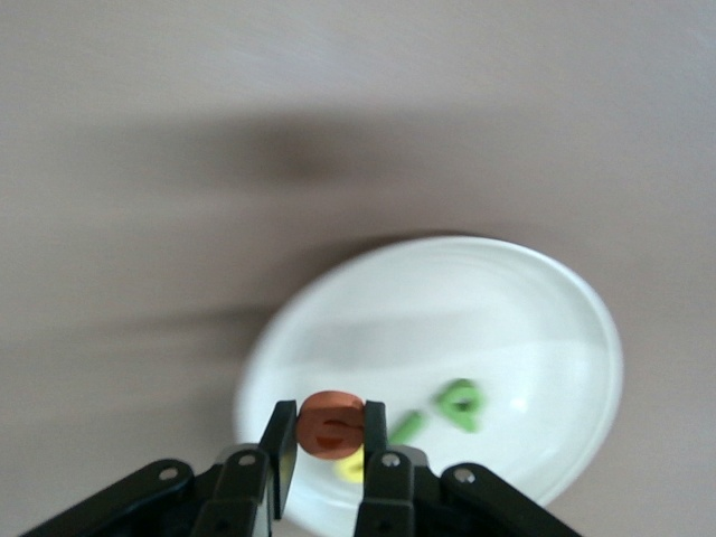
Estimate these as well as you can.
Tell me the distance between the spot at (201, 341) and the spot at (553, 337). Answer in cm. 18.7 cm
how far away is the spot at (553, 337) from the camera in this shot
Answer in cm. 23.4 cm
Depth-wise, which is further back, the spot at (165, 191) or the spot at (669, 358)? the spot at (669, 358)
